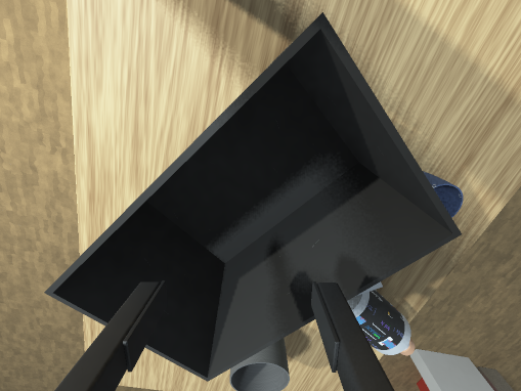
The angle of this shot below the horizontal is 64°.
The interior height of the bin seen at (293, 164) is 15.2 cm.
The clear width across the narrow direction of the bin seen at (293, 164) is 14.7 cm.
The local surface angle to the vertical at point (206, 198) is 90°.
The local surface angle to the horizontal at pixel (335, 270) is 90°.
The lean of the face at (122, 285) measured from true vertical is 0°.
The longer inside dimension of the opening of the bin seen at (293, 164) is 23.2 cm.
